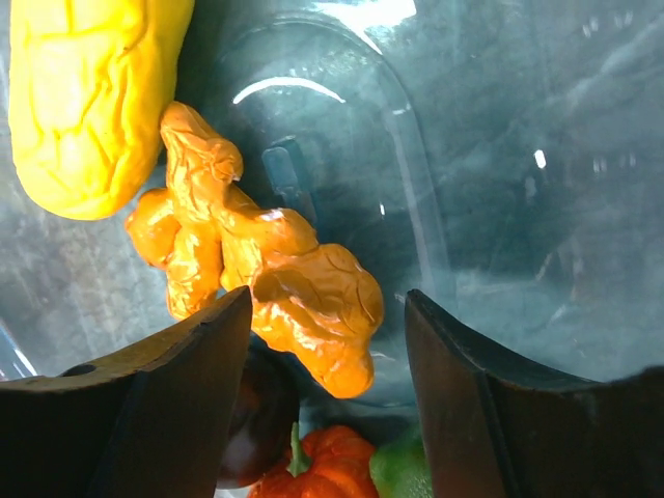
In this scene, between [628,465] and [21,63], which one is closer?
[628,465]

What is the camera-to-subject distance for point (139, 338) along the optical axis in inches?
10.73

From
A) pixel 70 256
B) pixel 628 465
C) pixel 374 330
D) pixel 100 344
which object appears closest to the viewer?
pixel 628 465

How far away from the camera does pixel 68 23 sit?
0.115 m

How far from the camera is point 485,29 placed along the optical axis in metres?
0.120

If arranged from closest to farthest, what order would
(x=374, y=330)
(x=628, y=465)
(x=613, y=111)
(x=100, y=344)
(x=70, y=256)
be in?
(x=628, y=465) → (x=613, y=111) → (x=374, y=330) → (x=70, y=256) → (x=100, y=344)

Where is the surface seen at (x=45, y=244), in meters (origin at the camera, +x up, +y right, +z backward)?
(0.002, -0.192, -0.263)

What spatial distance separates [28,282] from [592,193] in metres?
0.354

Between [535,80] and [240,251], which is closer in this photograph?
[535,80]

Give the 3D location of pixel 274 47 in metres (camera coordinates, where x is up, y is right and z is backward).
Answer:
(0.072, -0.024, -0.146)

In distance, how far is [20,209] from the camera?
0.838 ft

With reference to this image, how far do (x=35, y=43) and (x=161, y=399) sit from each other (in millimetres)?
116

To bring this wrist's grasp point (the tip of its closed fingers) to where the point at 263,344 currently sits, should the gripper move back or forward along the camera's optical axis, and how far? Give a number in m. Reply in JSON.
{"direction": "forward", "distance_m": 0.065}

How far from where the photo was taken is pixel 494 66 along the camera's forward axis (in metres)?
0.124

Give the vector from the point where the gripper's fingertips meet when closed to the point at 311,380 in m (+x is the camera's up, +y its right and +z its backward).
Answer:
(-0.054, -0.010, -0.072)

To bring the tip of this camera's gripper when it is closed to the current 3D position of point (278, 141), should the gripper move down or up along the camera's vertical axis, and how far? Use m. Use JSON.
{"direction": "up", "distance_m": 0.061}

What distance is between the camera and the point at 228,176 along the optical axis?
0.150m

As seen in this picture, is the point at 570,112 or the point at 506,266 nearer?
the point at 570,112

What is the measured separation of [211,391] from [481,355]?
0.065m

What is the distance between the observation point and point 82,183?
0.487 feet

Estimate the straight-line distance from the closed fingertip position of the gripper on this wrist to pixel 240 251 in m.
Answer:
0.036

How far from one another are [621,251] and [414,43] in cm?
9.7

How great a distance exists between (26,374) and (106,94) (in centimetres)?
37.1

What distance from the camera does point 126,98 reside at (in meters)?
0.130

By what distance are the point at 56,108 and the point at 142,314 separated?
158 mm

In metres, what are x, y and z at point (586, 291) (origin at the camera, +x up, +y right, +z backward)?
(-0.016, 0.088, -0.145)

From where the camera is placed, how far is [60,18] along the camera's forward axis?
0.378 feet
